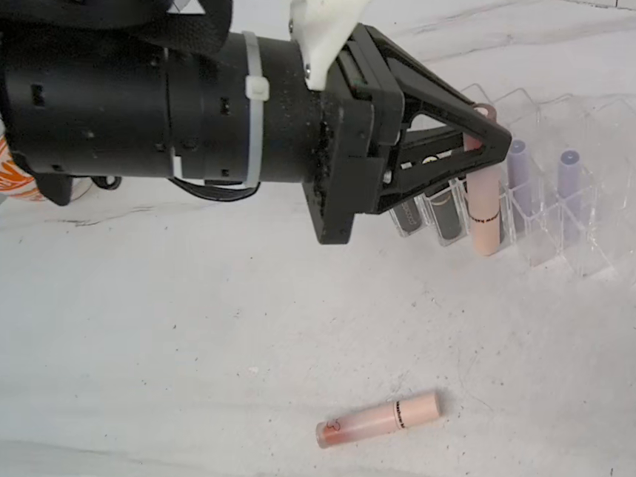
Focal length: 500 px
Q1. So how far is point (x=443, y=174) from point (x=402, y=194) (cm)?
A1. Just about 2.5 centimeters.

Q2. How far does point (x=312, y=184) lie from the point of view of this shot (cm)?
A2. 24.3 centimeters or so.

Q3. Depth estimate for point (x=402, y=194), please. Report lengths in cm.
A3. I'd say 25.5 centimeters.

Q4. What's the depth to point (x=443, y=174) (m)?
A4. It's roughly 0.257 meters from the lens.

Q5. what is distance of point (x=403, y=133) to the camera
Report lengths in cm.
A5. 23.5 centimeters from the camera.

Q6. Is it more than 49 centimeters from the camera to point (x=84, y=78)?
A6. no

